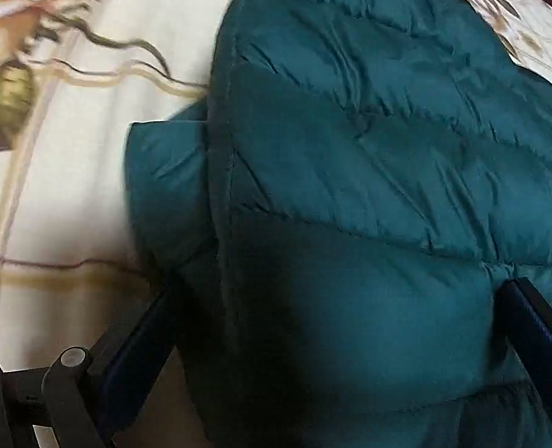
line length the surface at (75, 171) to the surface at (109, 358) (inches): 3.7
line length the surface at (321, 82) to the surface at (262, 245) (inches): 2.3
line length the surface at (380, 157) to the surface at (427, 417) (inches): 3.1
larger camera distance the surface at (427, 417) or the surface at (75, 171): surface at (75, 171)
